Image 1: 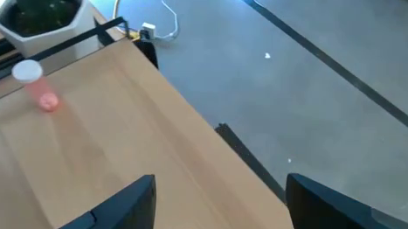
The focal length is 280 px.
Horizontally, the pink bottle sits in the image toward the left.
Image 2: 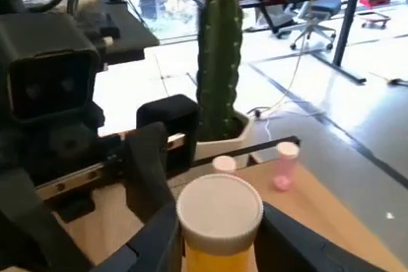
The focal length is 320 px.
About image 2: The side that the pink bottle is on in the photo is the right.
